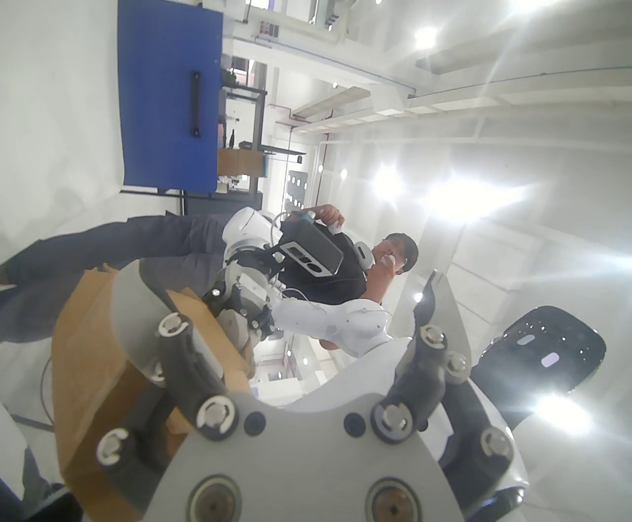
camera range to point x=355, y=167 (feet): 21
closest between point x=344, y=376 and point x=410, y=152: point x=344, y=376
Distance (point x=410, y=152, point x=260, y=3) (feet): 14
distance to point x=483, y=239 minus distance to point x=541, y=329 (feet): 11
point x=260, y=3 distance from viewpoint (feet): 14
